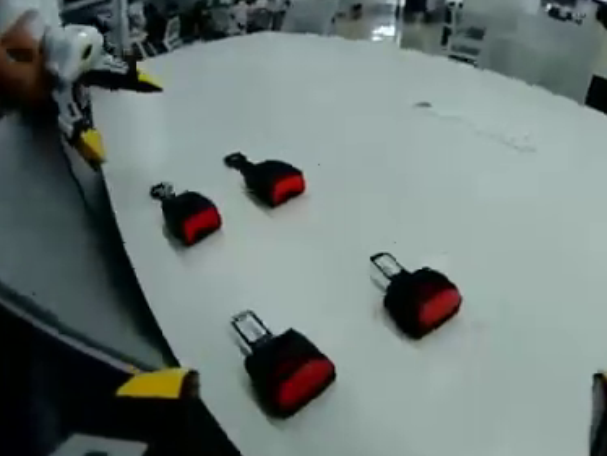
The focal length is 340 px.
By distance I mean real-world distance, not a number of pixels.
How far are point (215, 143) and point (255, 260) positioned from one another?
0.289 meters

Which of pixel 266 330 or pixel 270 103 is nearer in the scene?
pixel 266 330

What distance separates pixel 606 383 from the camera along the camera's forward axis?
0.065 meters

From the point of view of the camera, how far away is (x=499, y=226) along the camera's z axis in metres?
0.312

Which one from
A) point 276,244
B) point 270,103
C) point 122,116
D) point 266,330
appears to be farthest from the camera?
point 122,116

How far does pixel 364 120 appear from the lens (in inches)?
21.82

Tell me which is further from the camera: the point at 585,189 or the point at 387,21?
the point at 387,21

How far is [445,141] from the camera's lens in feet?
1.561

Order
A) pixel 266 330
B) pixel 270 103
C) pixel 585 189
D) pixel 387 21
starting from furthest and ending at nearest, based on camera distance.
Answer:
1. pixel 387 21
2. pixel 270 103
3. pixel 585 189
4. pixel 266 330

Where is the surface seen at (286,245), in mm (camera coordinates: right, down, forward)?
(-16, 16, 318)

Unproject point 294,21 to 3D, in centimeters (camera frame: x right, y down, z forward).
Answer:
(-10.9, -117.4, 173.2)

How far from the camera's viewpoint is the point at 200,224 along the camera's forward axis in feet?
1.050

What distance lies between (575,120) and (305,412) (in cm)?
80.9

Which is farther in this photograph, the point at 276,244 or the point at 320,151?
the point at 320,151

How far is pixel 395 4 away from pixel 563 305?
6.288 m

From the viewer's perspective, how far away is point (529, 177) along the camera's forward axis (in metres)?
0.383

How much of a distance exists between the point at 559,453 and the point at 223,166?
471mm

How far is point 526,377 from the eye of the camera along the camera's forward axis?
0.603 feet

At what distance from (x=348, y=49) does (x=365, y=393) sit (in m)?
1.255

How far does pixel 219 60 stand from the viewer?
1.178 meters

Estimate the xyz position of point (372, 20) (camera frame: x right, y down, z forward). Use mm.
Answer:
(1032, -3663, 5185)

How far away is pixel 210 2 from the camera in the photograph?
503.2cm

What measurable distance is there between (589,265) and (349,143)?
0.353 m
